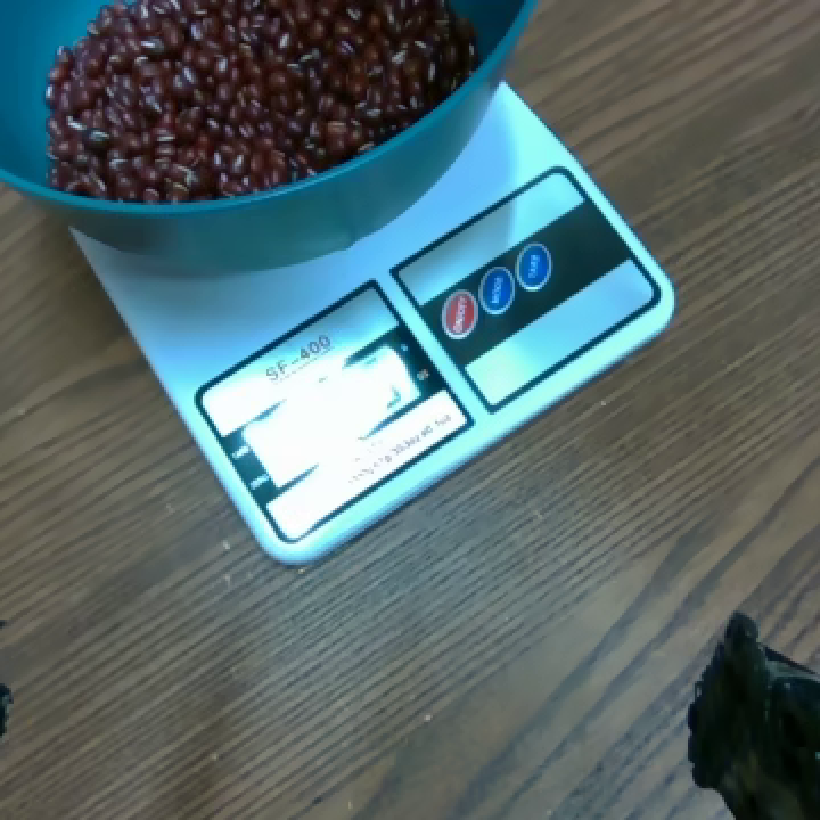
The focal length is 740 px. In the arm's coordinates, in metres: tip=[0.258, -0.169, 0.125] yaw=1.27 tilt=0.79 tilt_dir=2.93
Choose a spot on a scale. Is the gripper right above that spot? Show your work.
Scale: pixel (415, 363)
Where the gripper would land: (395, 672)
Offset right in the picture ≈ 0.007 m
Offset up in the picture ≈ 0.090 m
Picture right, in the arm's axes = (cos(yaw), sin(yaw)) = (cos(1.27), sin(1.27)) = (0.296, 0.955)
Picture up, in the arm's axes = (-sin(yaw), cos(yaw)) = (-0.955, 0.296)
Move = offset right × picture right + offset up × picture up = 0.007 × (0.296, 0.955) + 0.090 × (-0.955, 0.296) = (-0.084, 0.033) m
Target = tip + move = (0.258, -0.169) + (-0.084, 0.033) = (0.174, -0.136) m
Length of the move = √((-0.084)² + 0.033²) = 0.090 m
Lined up (within 0.02 m)? 0.090 ≥ 0.02, so no
